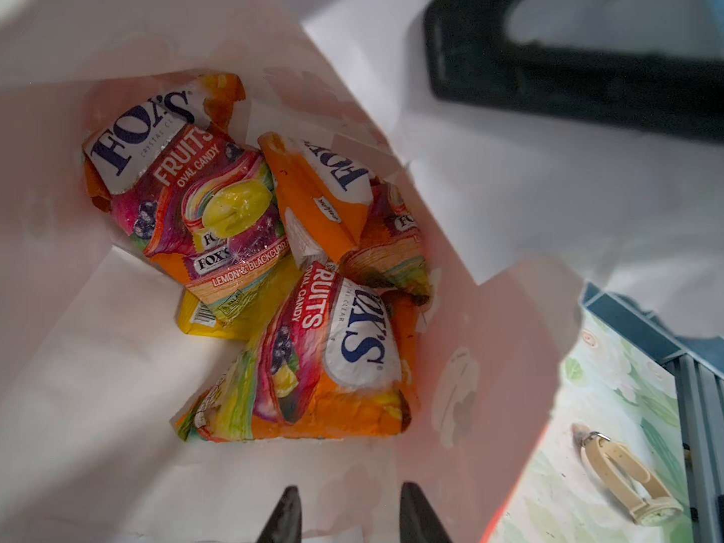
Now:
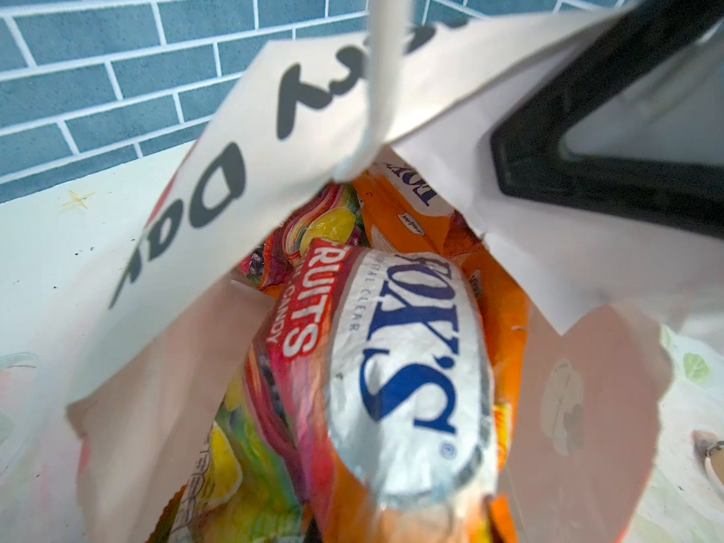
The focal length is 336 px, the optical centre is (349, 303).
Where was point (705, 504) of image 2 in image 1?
[581, 488]
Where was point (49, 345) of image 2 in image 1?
out of view
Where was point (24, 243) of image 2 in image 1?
out of view
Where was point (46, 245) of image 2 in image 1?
out of view
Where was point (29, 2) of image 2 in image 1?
out of view
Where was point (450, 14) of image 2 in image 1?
hidden
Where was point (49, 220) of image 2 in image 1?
out of view
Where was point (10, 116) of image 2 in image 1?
out of view
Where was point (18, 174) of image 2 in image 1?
out of view
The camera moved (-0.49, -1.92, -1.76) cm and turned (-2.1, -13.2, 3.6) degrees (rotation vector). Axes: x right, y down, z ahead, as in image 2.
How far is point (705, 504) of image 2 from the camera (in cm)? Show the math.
In image 1: (581, 488)
Lens distortion: small, but non-square pixels can throw off triangulation
Depth by eye: about 24.9 cm
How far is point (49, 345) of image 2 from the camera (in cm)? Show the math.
In image 1: out of view, so can't triangulate
Depth by eye: about 25.6 cm
